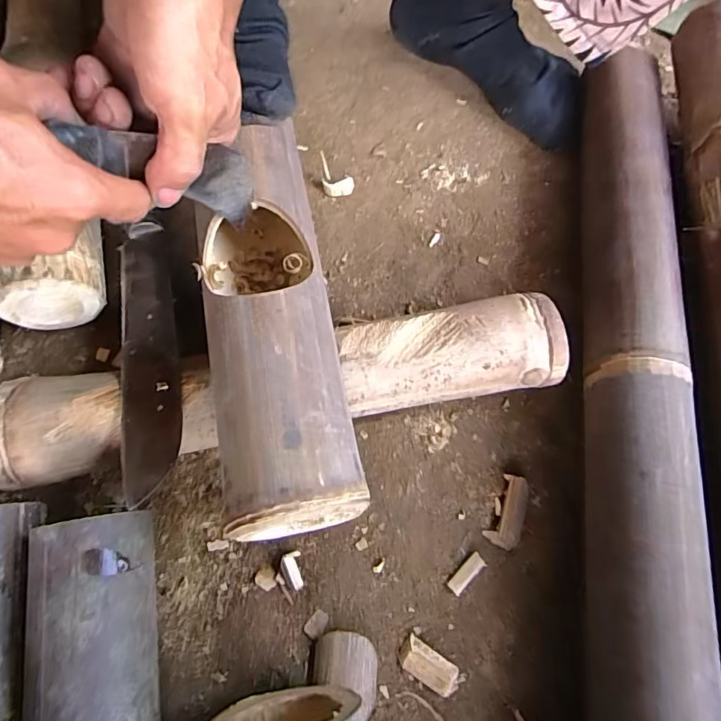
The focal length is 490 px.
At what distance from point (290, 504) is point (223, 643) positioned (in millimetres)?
157

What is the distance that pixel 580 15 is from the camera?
39.3cm

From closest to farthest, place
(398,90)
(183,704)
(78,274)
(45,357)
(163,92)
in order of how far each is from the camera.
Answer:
(163,92) < (183,704) < (78,274) < (45,357) < (398,90)

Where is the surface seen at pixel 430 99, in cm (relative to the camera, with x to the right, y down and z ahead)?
(7.0, -26.4, 49.1)

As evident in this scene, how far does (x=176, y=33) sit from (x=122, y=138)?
0.186 ft

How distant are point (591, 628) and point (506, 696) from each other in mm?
72

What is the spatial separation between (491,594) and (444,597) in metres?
0.03

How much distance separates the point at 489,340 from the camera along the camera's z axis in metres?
0.34

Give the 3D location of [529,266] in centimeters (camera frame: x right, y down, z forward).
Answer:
(15.1, -8.4, 43.4)

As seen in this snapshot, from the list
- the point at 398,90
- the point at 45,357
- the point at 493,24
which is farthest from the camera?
the point at 398,90

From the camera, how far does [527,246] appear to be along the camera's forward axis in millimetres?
442

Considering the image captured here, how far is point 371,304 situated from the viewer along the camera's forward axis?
0.42m

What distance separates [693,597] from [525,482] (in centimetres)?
11.9

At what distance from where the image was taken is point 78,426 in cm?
31.4

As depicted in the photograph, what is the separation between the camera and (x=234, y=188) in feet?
0.96

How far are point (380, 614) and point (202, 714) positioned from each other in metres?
0.13

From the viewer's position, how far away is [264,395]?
260mm

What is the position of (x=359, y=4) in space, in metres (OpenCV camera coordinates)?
(-0.001, -0.395, 0.537)

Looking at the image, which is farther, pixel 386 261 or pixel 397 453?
pixel 386 261

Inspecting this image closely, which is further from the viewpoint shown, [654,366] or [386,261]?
[386,261]

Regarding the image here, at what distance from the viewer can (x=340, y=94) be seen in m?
0.49

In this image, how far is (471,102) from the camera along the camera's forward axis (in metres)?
0.49

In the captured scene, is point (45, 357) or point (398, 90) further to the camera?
point (398, 90)
